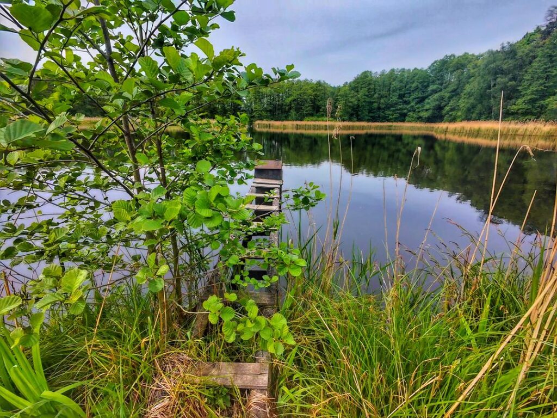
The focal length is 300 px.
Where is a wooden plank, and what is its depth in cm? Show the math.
Position in the image: (235, 374)
Edge pixels: (193, 370), (268, 377)
Size in the image = √((268 - 193)² + (377 - 370)²) = 75 px
Physical size ≈ 50.0 cm
Distance from the camera = focal length × physical size / size in the image = 300 × 50.0 / 75 = 200.0 cm
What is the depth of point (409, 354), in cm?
210.4
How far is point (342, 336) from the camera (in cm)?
233.3
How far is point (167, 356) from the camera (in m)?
2.066
